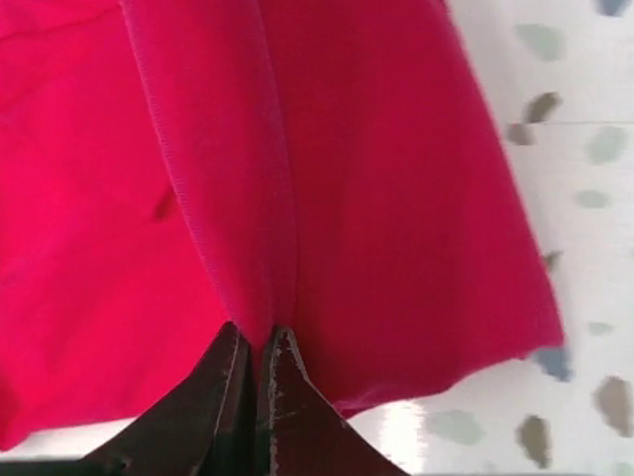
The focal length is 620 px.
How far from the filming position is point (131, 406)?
28.0cm

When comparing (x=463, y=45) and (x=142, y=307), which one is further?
(x=142, y=307)

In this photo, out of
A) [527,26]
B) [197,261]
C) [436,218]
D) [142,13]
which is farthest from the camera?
[197,261]

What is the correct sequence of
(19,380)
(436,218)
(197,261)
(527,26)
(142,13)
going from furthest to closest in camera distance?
1. (19,380)
2. (197,261)
3. (527,26)
4. (436,218)
5. (142,13)

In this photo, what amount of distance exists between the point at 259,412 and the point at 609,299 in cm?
17.5

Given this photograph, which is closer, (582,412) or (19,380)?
(582,412)

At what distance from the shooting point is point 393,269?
21.2cm

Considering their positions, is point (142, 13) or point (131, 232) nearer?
point (142, 13)

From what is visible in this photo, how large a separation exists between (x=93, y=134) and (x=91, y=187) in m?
0.025

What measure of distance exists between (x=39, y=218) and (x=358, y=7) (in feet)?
0.616

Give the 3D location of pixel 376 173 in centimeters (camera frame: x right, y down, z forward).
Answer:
(2.0, -2.2, 21.1)

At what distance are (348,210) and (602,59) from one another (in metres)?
0.113

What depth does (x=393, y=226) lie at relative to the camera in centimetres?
21.3

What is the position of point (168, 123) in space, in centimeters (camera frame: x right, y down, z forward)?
(-3.8, -2.9, 15.8)

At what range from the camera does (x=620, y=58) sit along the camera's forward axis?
0.228m

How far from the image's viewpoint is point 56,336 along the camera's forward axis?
0.293 metres

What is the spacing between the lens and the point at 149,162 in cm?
28.2

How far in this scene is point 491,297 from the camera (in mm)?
223

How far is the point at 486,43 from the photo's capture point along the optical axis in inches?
9.57

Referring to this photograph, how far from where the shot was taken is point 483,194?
0.223 m

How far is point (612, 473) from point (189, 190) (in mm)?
179

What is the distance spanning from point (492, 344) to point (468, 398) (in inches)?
1.13

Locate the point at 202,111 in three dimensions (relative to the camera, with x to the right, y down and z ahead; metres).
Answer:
(-0.029, -0.031, 0.153)
